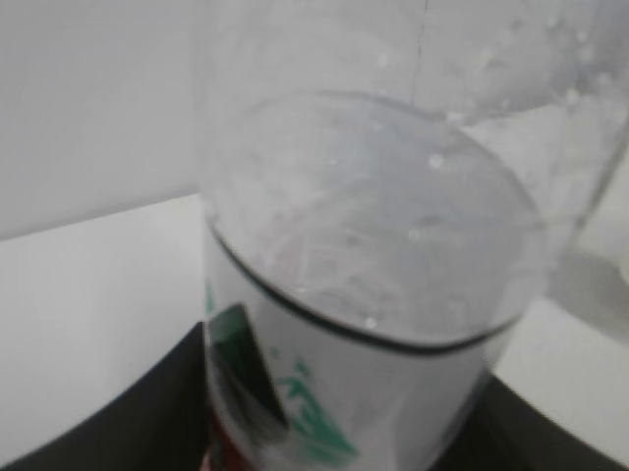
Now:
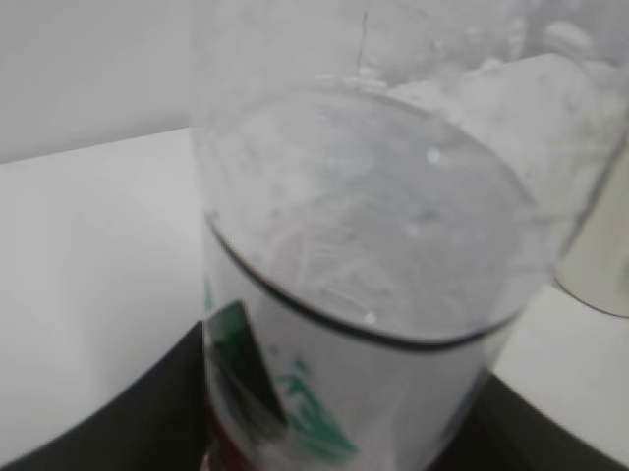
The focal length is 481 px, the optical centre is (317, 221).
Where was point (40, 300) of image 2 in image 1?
[124, 371]
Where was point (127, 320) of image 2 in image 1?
hidden
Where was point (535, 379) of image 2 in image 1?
hidden
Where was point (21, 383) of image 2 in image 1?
hidden
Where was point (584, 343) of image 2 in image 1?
out of view
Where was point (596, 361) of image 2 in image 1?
out of view
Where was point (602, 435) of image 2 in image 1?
out of view
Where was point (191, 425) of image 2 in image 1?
on the gripper
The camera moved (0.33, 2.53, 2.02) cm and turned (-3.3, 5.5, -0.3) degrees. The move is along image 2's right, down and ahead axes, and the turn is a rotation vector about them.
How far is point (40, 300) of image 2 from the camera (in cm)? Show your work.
Match in image 1: (124, 371)
Lens distortion: small
With the camera's turn undone = (124, 371) rotated by (3.3, -5.5, 0.3) degrees = (71, 346)
Shift in y = 346 - 300 = 46 px
Pixels from centre = 346 - 221 = 125 px
Depth = (focal length · move down - pixels from centre · move ahead) / shift = (481 · 2.53 - 125 · 2.02) / 46 = (1216.93 - 252.5) / 46 = 964.43 / 46 = 21.0 cm
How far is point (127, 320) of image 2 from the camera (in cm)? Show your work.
Match in image 1: hidden, so can't triangulate
Estimated depth ≈ 21.7 cm
